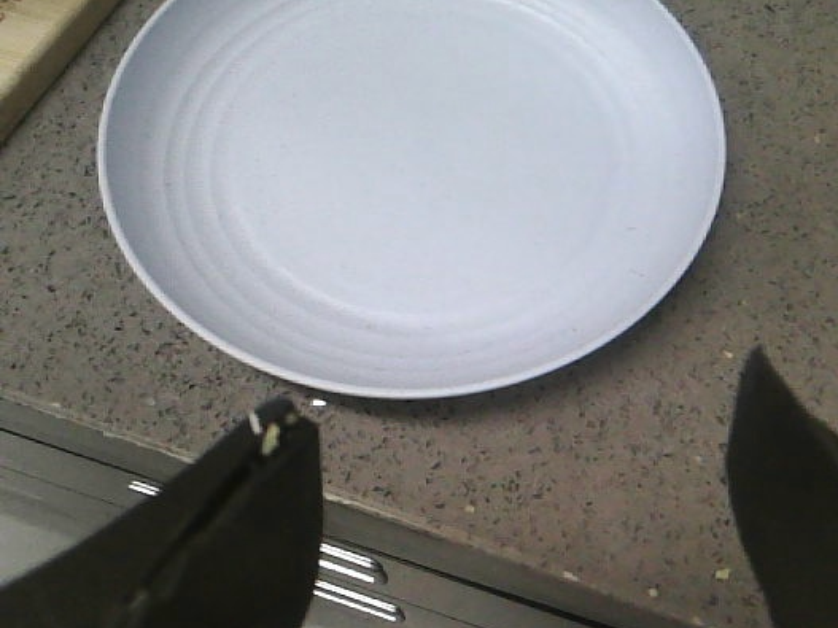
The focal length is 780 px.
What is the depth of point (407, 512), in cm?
24.6
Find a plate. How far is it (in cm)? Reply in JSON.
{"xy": [411, 145], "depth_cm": 32.0}
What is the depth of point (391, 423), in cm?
26.2
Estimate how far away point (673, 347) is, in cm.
28.1
